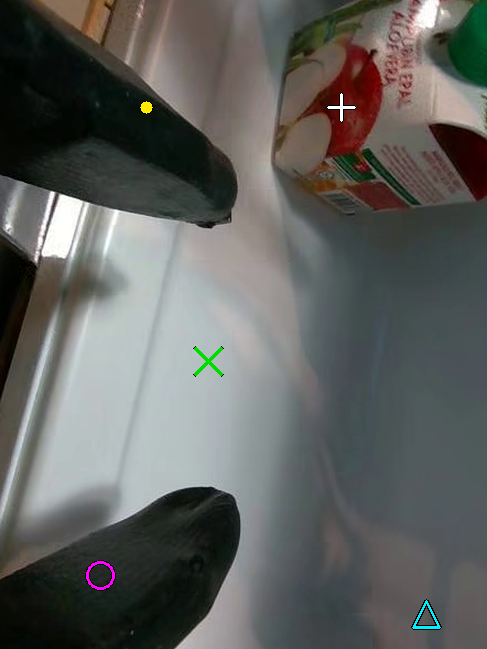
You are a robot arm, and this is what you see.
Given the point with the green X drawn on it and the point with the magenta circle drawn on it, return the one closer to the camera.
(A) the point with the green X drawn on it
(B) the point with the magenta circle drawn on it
B
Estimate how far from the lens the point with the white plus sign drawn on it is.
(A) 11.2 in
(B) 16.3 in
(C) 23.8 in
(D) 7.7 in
D
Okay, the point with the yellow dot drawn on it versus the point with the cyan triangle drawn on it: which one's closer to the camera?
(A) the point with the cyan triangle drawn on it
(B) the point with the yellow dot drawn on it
B
